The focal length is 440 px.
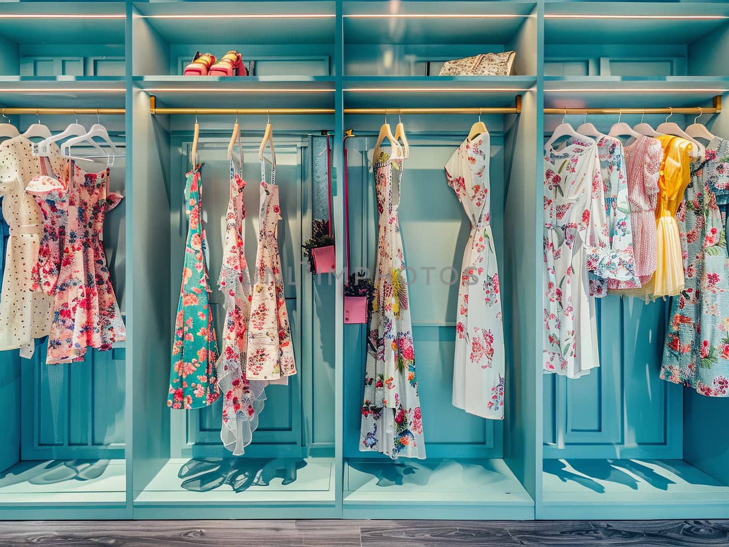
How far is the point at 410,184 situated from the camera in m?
2.38

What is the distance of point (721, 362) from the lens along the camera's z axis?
200cm

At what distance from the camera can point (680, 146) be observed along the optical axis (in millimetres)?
2036

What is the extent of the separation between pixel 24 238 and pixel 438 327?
2.07m

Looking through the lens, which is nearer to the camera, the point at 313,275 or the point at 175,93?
the point at 175,93

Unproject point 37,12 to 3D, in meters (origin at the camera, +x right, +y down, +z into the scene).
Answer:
(-1.48, -1.18, 1.96)

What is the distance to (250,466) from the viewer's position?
7.41 ft

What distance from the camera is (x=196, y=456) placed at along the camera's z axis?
236 centimetres

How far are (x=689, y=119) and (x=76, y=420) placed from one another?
3684 millimetres

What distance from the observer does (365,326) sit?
2.40 m

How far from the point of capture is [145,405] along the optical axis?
2.03 m

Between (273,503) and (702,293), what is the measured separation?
2.19 metres

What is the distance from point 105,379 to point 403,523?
1.73 meters

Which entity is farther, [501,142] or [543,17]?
[501,142]

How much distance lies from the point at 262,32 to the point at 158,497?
7.37ft

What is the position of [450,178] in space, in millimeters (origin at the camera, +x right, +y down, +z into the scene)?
(446, -495, 2295)

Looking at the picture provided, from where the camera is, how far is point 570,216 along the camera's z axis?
2.09m

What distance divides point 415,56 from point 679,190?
1460mm

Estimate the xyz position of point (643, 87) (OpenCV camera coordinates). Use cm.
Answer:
(128, -85, 203)

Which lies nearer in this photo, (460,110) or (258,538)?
(258,538)

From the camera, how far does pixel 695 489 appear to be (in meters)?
2.08
